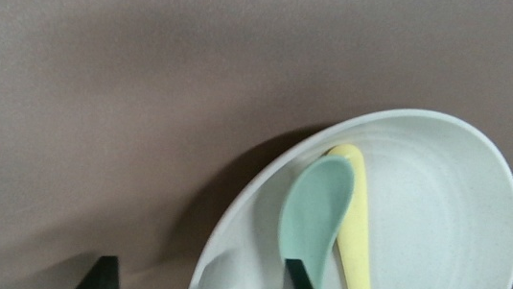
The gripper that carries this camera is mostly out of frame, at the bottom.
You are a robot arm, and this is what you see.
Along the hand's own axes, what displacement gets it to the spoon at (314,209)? 5.2 cm to the right, then 3.2 cm up, then 1.2 cm forward
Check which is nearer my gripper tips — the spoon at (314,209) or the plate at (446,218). the spoon
